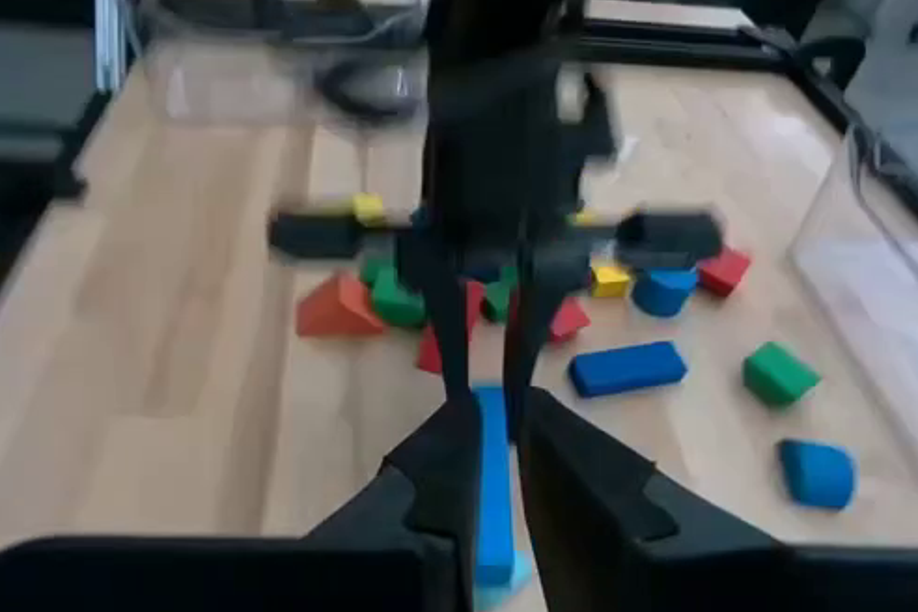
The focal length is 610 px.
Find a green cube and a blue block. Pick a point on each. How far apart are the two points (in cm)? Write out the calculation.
Green cube: at (780, 377), depth ≈ 37.6 cm
Blue block: at (648, 366), depth ≈ 38.0 cm
Gap in the image plane ≈ 8.2 cm
Depth gap = 38.0 − 37.6 = 0.4 cm
Distance = √(gap in the image plane² + depth gap²) = √(8.2² + 0.4²) = 8.2 cm
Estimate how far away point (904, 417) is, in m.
0.390
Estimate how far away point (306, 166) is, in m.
0.509
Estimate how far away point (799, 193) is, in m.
0.554
